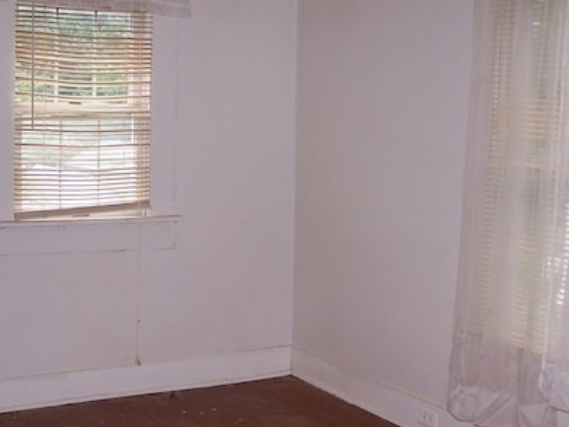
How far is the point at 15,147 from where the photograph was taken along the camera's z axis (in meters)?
4.61

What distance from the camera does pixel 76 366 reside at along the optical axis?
492cm

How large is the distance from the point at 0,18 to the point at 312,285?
2.23 metres

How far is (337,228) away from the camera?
517cm

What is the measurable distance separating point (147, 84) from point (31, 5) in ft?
2.36

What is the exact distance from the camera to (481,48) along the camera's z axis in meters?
4.01

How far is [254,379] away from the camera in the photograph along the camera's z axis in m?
5.44

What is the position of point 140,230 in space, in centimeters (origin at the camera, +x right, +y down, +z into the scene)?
(-78, 9, 502)

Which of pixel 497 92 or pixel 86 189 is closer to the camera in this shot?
pixel 497 92

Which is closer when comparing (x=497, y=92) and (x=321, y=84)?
(x=497, y=92)

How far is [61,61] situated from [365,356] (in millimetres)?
2194

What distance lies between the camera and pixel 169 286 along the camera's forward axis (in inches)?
203

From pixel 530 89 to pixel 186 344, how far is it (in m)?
2.45

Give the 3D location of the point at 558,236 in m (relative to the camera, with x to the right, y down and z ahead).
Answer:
(1.07, 0.09, 3.68)

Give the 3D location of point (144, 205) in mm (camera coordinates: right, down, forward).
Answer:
(-753, -43, 5013)

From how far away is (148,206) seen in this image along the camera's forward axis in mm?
5025

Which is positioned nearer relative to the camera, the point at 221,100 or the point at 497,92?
the point at 497,92

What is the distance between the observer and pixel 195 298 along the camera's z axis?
17.2ft

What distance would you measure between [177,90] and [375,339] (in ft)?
5.56

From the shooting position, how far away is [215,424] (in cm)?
470

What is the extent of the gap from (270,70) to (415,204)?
1.30 metres
